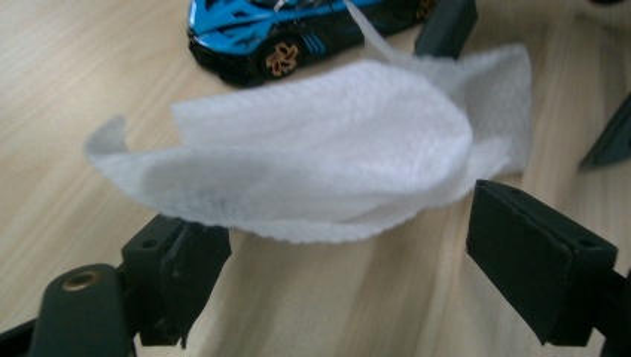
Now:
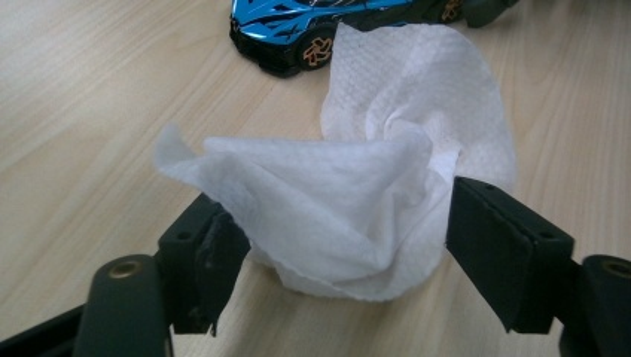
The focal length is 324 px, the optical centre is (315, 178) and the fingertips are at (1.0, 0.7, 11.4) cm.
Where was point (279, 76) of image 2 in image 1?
[241, 87]
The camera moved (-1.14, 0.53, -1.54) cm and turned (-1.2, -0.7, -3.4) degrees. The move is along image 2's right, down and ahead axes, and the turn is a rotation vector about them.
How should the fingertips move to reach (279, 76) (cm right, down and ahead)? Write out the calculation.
Same point in image 1: (241, 87)
Lens distortion: small
Corrected for the turn = (241, 87) rotated by (1.2, 0.7, 3.4) degrees = (250, 76)
Shift in x = 250 - 279 = -29 px
Pixels from centre = 250 - 315 = -65 px
Depth = (focal length * move right - pixels from centre * move ahead) / shift = (324 * (-1.14) - (-65) * (-1.54)) / (-29) = (-369.36 - 100.1) / (-29) = -469.46 / (-29) = 16.2 cm
Right of the camera = (x - centre x) * depth / focal length = (279 - 315) * 16.2 / 324 = -1.8 cm
Down from the camera = (y - centre y) * depth / focal length = (76 - 178) * 16.2 / 324 = -5.1 cm
Offset = (right, down, depth) - fingertips = (-1.8, -5.1, 16.2) - (1.0, 0.7, 11.4) = (-2.8, -5.8, 4.8) cm
Between the fingers? no
